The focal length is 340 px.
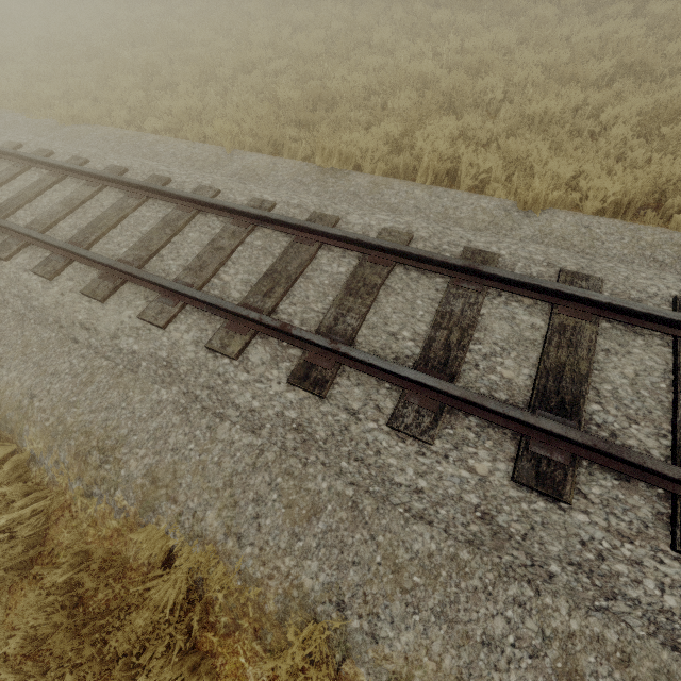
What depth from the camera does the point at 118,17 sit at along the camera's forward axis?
541 inches

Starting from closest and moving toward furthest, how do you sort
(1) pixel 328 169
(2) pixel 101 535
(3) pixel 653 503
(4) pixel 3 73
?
(3) pixel 653 503
(2) pixel 101 535
(1) pixel 328 169
(4) pixel 3 73

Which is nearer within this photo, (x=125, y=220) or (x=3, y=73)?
(x=125, y=220)

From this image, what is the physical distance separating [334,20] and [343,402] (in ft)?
40.0

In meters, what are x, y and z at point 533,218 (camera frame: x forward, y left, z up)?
(4.64, -2.63, 1.66)

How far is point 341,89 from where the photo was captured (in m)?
7.56

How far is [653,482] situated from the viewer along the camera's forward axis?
2.58 meters

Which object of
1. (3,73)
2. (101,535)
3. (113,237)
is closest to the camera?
(101,535)

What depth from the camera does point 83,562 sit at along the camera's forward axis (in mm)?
3283

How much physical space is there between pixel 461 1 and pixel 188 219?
12301mm

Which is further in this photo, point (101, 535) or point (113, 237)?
point (113, 237)

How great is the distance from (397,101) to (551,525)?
26.5 ft

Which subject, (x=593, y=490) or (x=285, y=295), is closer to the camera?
(x=593, y=490)

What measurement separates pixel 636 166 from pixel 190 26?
14.3m

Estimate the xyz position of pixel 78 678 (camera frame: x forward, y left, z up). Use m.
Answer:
(2.61, 2.01, -2.59)

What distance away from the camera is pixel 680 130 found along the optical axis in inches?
225

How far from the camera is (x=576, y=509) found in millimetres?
2609

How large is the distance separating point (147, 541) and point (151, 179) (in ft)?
18.2

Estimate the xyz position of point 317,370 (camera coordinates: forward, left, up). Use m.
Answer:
(3.44, 0.23, -0.31)

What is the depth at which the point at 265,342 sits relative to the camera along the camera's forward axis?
3773mm

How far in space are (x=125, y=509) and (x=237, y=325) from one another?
209 cm

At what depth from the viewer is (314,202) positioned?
5.12 m

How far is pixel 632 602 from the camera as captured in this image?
92.0 inches
